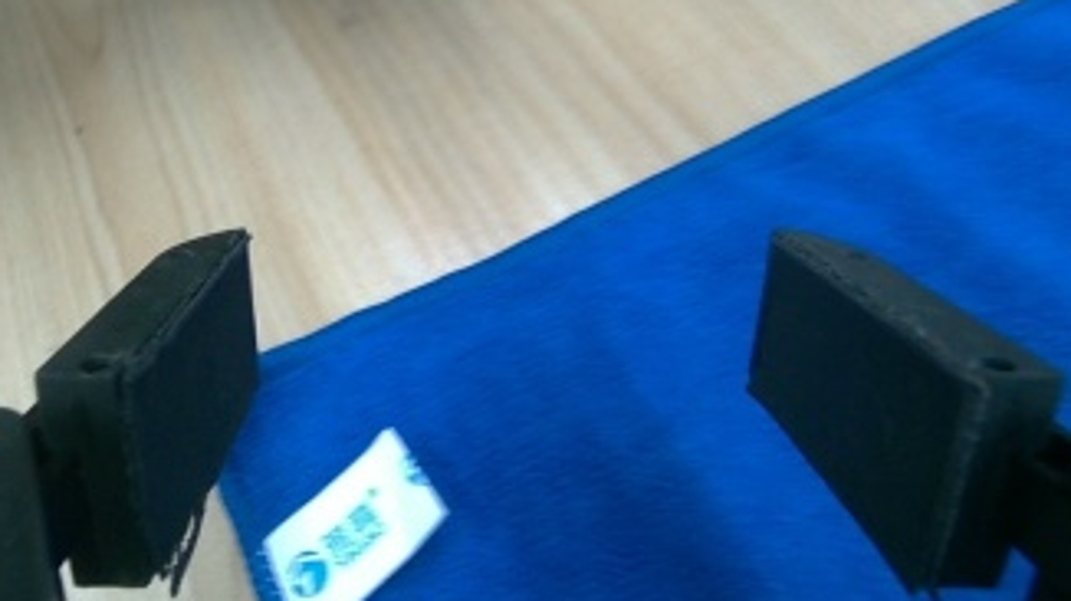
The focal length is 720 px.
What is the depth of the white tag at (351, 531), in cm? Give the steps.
Physical size ≈ 1.9 cm
Edges: (320, 497), (389, 572)
Size in the image = √((389 - 320)² + (572 - 497)²) = 102 px
Distance from the camera = focal length · physical size / size in the image = 720 · 1.9 / 102 = 13.4 cm
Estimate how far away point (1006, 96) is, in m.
0.177
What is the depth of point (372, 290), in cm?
16.6
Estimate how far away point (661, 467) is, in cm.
14.0
